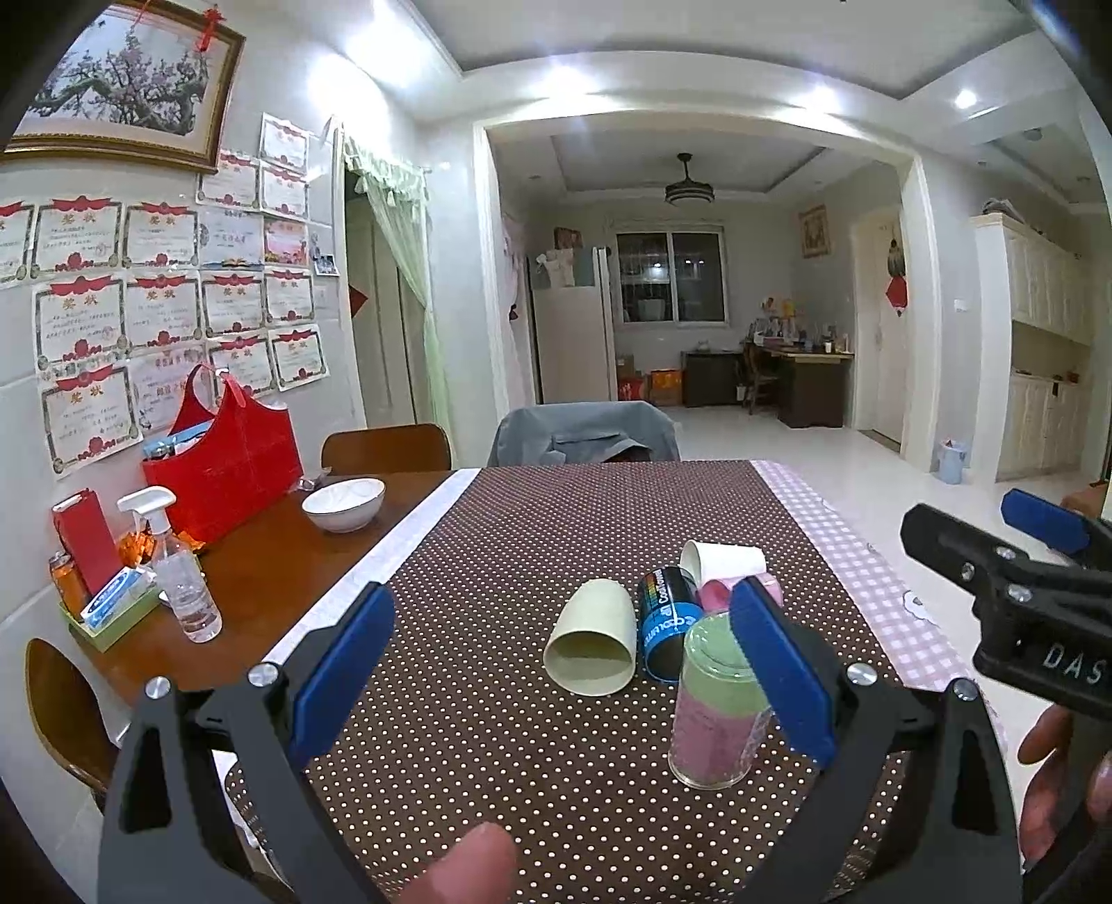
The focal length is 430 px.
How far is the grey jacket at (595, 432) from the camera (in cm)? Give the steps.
True span: about 49.9 cm
Endpoints: (494, 436), (674, 430)
Span in the image = sqrt((674 - 494)^2 + (436 - 430)^2) = 180 px
Depth = focal length * true span / span in the image = 430 * 49.9 / 180 = 119.2 cm
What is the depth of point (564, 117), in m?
1.979
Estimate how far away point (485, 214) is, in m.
2.220
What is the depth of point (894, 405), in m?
2.932
